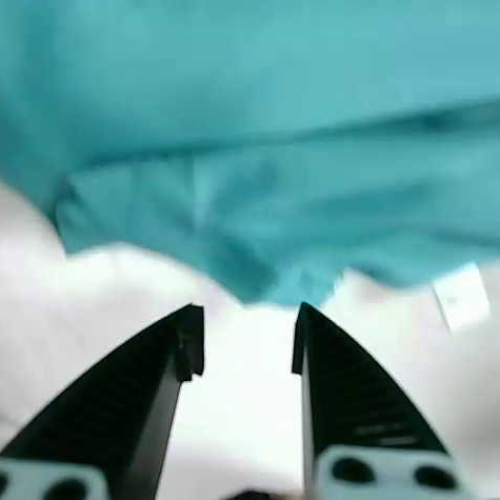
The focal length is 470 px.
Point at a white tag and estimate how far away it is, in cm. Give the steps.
Position in the image: (462, 297)
Edges: (439, 306), (485, 289)
Size in the image = √((485 − 439)² + (306 − 289)²) = 49 px
Real size ≈ 1.6 cm
Depth = focal length × real size ÷ size in the image = 470 × 1.6 ÷ 49 = 15.3 cm
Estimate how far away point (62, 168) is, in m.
0.13
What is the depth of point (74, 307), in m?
0.16
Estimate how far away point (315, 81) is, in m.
0.12
